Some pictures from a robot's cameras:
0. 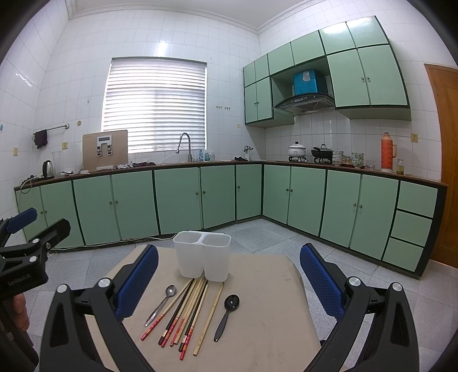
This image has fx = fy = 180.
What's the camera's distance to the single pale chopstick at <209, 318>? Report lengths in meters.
Around 0.31 m.

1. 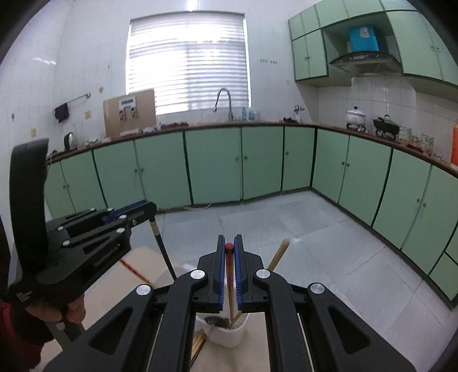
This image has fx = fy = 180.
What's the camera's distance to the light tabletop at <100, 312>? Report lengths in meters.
Around 0.25 m.

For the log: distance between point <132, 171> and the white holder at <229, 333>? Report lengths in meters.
Around 1.51 m.

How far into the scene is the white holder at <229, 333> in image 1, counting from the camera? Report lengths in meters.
Around 0.17 m.

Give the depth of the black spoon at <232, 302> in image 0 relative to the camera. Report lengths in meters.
Around 0.35 m.

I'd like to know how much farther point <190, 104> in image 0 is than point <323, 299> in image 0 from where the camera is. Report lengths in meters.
Around 2.08 m.

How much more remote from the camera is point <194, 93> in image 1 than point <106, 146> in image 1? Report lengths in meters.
Around 0.50 m.

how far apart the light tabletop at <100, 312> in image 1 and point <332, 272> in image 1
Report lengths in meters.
Around 1.15 m.

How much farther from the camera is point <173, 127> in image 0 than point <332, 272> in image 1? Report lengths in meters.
1.23 m.

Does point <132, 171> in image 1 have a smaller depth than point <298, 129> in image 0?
Yes.

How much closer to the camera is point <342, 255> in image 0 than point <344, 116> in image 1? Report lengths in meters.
0.41 m.

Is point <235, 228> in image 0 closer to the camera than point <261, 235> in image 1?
No.

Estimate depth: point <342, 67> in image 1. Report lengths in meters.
Around 1.19 m.

